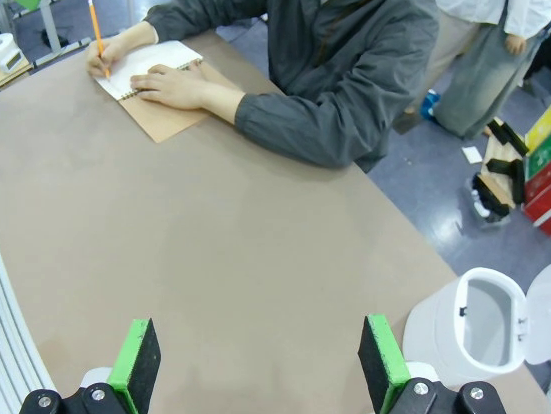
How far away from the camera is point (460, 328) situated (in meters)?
0.365

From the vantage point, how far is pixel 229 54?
756 millimetres

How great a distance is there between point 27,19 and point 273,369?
128.11 inches

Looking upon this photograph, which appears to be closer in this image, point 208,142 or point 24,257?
point 24,257

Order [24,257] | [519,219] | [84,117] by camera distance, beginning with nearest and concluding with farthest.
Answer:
[24,257]
[84,117]
[519,219]

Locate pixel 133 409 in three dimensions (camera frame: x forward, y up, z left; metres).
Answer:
(0.094, -0.062, 0.044)

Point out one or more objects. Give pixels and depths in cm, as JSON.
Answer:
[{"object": "white bin", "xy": [480, 325], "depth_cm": 45.2}]

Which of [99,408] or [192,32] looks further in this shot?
[192,32]

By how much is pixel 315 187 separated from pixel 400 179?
1.387 m

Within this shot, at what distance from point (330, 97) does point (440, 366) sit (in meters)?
0.444

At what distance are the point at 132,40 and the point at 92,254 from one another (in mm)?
472

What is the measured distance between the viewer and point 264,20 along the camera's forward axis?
231.5cm

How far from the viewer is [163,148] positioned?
1.949ft

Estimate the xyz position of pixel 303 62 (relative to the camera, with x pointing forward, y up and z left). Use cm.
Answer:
(73.6, 31.0, -6.1)

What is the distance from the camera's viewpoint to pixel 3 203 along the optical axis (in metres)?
0.491

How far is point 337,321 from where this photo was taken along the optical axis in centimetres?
48.3

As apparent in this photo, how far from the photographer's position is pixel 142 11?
2348 mm

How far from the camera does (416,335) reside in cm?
44.0
